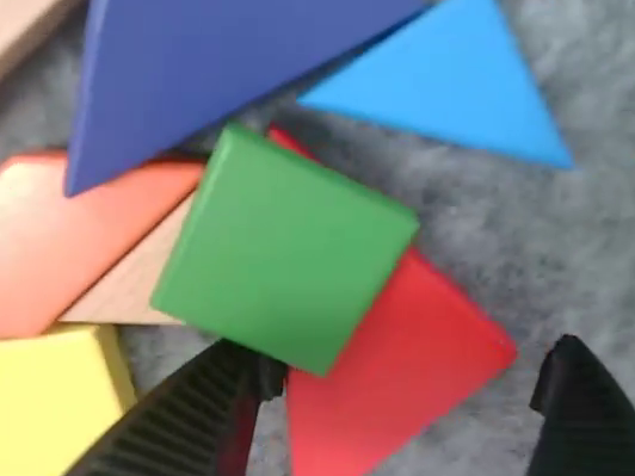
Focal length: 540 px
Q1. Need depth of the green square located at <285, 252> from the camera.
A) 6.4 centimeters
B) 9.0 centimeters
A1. B) 9.0 centimeters

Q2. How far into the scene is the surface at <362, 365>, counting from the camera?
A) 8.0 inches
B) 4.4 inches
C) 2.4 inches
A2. B) 4.4 inches

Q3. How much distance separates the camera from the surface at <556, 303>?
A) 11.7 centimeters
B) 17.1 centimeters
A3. A) 11.7 centimeters

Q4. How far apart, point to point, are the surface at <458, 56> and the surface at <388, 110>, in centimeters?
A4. 1.4 centimeters

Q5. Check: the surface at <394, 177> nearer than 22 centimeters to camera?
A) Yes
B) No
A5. A) Yes

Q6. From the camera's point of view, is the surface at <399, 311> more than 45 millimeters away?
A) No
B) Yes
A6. B) Yes

